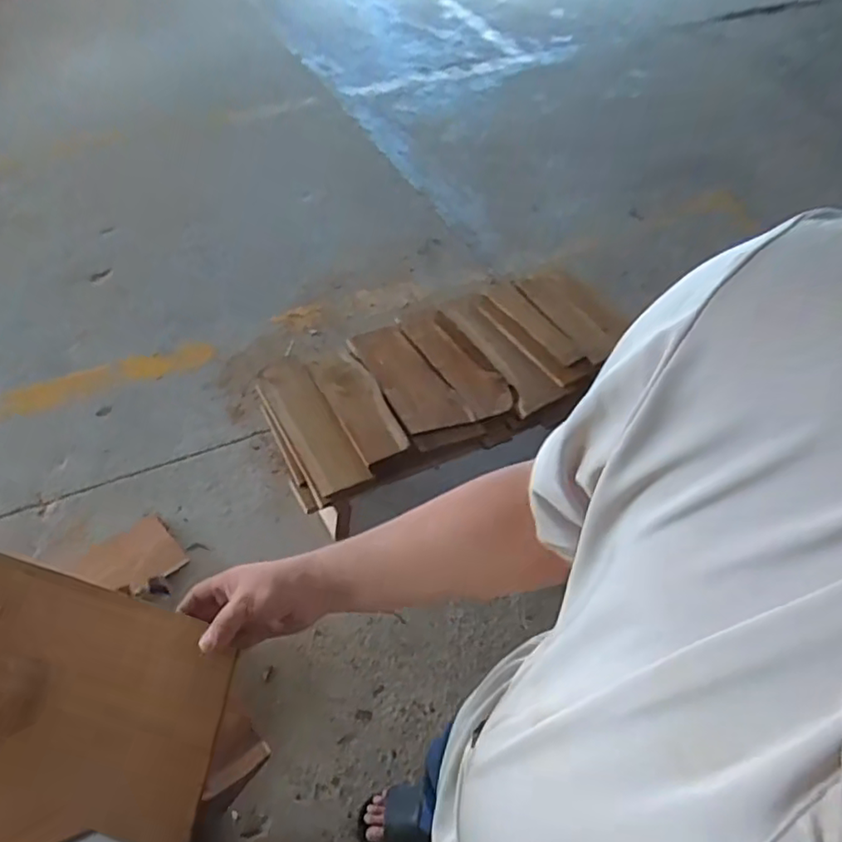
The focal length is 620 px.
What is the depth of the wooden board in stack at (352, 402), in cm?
156.9
